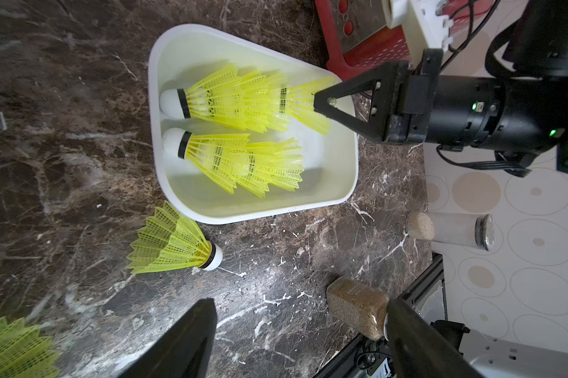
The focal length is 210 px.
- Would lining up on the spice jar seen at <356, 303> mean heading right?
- yes
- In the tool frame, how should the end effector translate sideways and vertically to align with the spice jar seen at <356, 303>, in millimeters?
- 83 millimeters to the right / 189 millimeters down
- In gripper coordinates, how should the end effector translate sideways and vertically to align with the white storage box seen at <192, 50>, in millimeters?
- 102 millimeters to the left / 107 millimeters up
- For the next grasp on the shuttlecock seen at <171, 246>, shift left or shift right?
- left
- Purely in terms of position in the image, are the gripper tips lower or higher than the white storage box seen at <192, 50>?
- lower
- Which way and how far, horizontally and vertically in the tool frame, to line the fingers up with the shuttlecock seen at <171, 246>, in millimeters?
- 104 millimeters to the left / 29 millimeters down
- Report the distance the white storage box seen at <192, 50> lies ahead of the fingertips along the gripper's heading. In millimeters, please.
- 175 millimeters
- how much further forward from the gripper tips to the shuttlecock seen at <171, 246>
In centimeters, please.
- 7.2 centimeters
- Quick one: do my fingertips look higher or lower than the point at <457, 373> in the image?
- higher
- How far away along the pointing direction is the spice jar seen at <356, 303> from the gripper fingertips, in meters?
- 0.140 meters
